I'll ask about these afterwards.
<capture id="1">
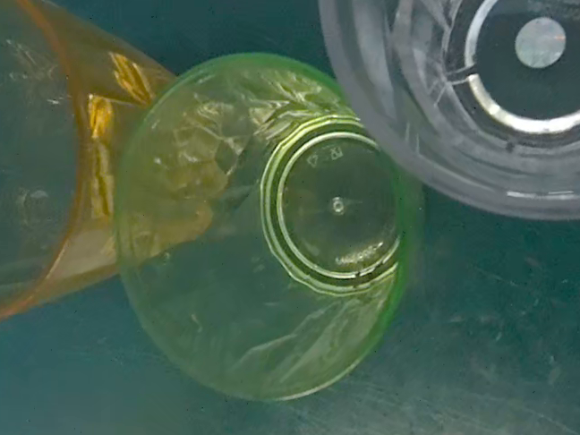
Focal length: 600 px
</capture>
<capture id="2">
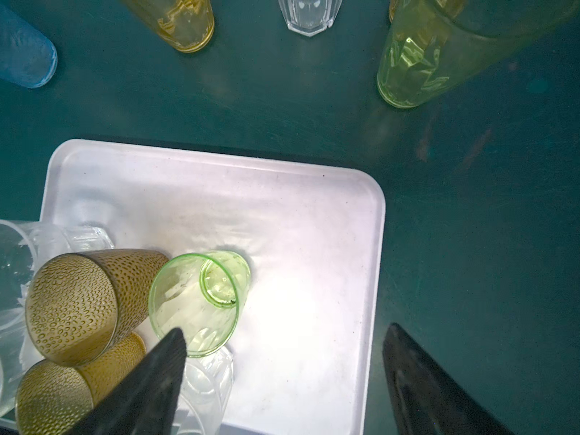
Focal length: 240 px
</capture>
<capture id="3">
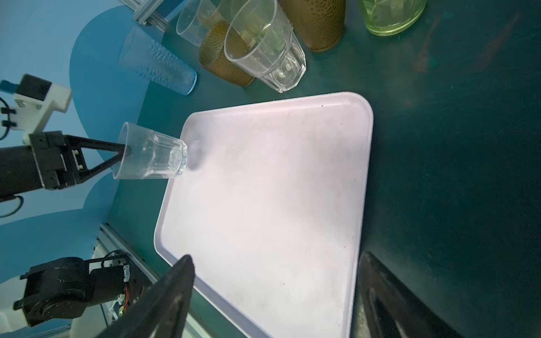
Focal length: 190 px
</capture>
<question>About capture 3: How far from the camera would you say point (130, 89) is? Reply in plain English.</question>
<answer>That's 67.2 centimeters.</answer>
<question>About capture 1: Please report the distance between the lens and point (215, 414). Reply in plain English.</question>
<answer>Around 23.0 centimeters.</answer>
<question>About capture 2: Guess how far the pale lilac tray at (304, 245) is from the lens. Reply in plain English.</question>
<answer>Roughly 25.9 centimeters.</answer>
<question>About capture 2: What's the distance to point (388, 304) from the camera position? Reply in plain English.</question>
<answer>I'd estimate 25.5 centimeters.</answer>
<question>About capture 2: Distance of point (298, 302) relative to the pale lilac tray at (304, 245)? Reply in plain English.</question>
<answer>Roughly 5.6 centimeters.</answer>
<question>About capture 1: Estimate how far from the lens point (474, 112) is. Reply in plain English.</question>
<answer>That's 18.8 centimeters.</answer>
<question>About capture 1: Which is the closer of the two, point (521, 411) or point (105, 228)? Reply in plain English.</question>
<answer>It's point (105, 228).</answer>
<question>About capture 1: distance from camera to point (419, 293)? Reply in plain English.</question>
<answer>Around 20.0 centimeters.</answer>
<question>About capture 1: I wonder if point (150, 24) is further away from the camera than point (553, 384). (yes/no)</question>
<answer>yes</answer>
